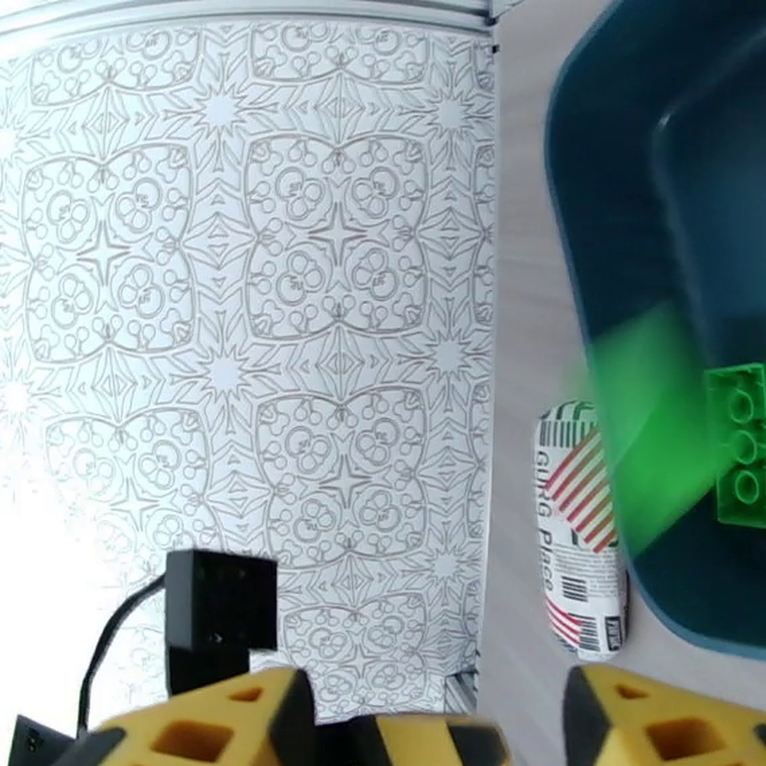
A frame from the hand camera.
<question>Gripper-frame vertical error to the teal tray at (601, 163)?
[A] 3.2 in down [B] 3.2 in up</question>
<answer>[B] 3.2 in up</answer>
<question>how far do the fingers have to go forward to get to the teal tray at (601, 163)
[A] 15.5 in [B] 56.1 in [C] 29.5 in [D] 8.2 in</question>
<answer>[D] 8.2 in</answer>
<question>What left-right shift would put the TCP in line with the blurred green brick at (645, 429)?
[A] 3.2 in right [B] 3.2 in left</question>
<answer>[A] 3.2 in right</answer>
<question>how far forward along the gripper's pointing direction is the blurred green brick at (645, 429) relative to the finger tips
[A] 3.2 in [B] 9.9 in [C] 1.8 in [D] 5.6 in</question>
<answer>[D] 5.6 in</answer>
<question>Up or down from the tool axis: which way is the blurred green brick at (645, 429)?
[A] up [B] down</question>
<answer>[B] down</answer>
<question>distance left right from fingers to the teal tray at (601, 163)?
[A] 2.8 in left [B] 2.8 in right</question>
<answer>[B] 2.8 in right</answer>
